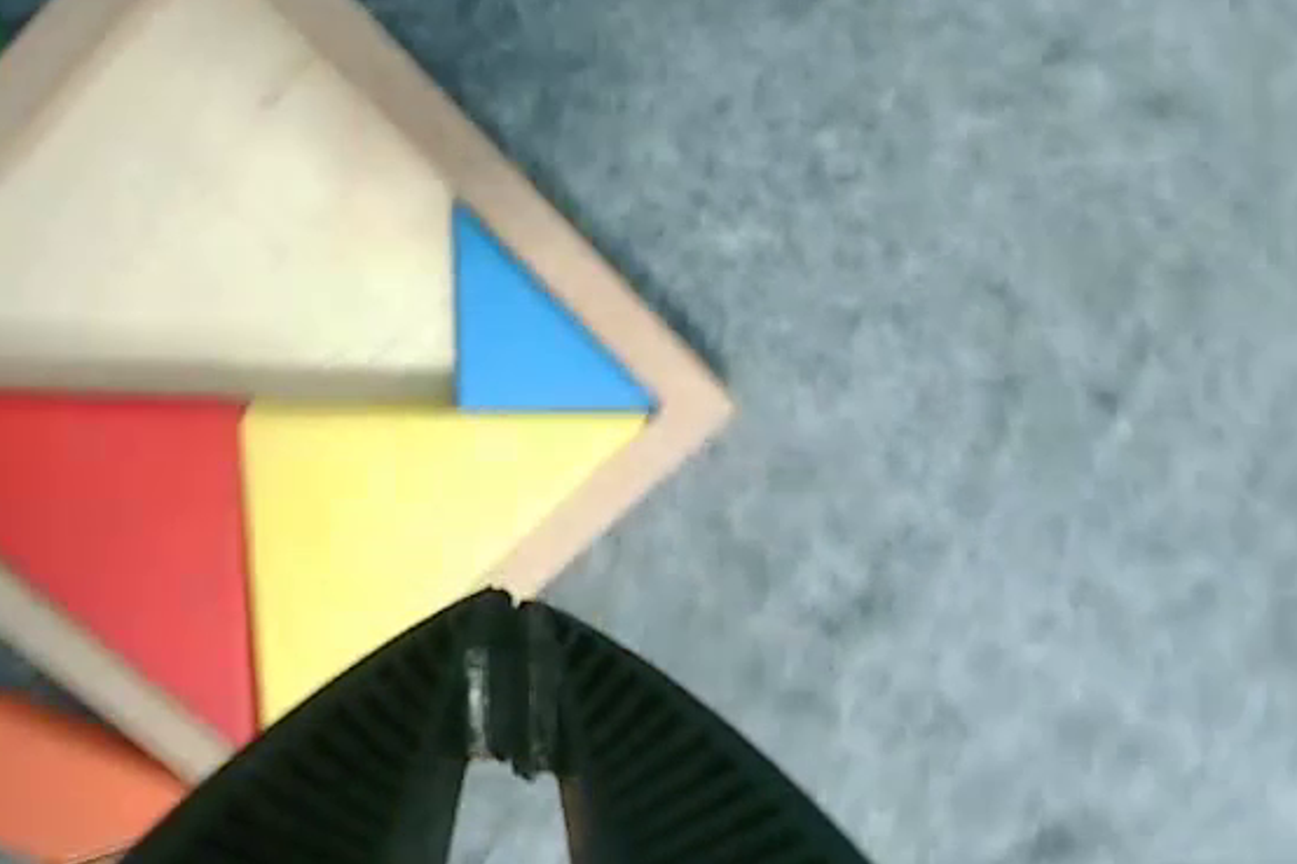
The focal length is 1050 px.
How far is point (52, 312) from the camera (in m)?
0.177
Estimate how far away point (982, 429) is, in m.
0.193
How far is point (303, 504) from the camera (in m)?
0.180
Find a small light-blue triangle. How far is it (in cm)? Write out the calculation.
Location: (525, 354)
Edges: (456, 402), (558, 302)
Apparent size = √((558 - 456)² + (402 - 302)²) = 143 px
Physical size ≈ 2.4 cm
Distance = focal length · physical size / apparent size = 1050 · 2.4 / 143 = 17.6 cm
